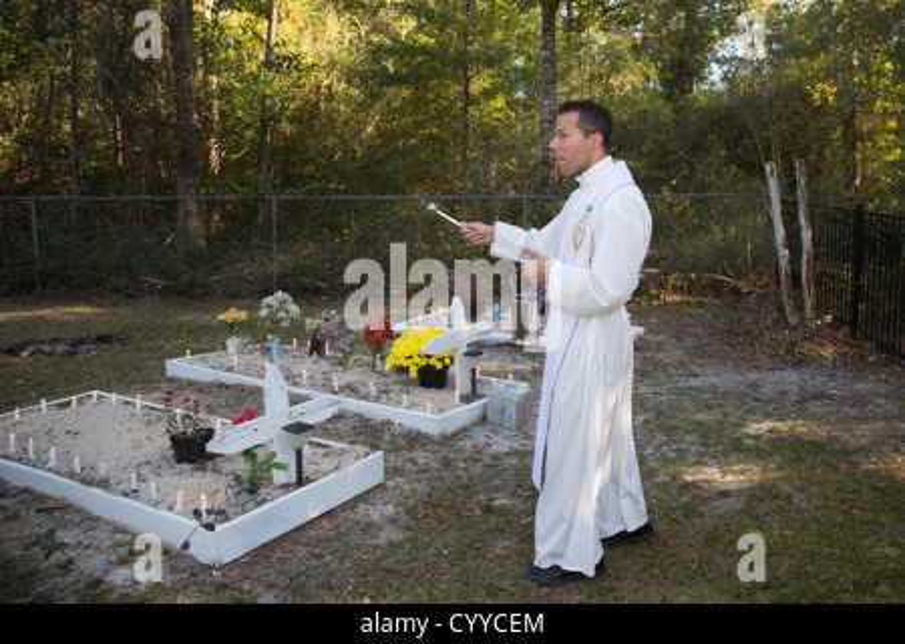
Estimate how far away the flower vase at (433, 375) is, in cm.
731.2
